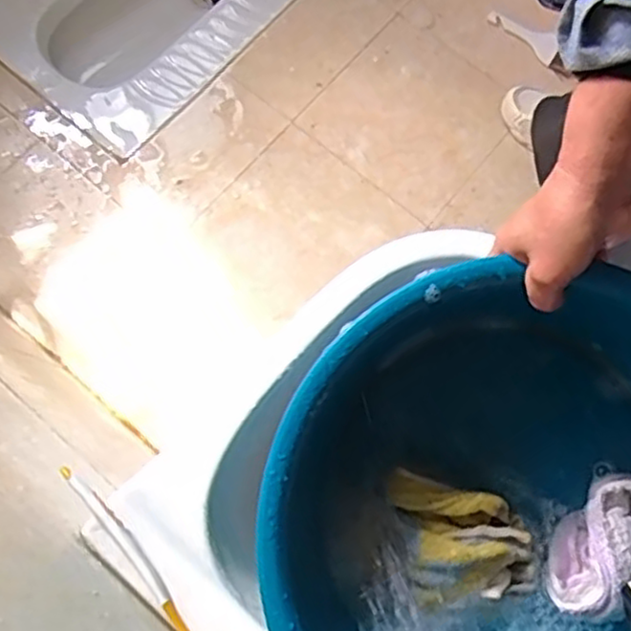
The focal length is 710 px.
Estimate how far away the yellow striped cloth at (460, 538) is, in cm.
51.3
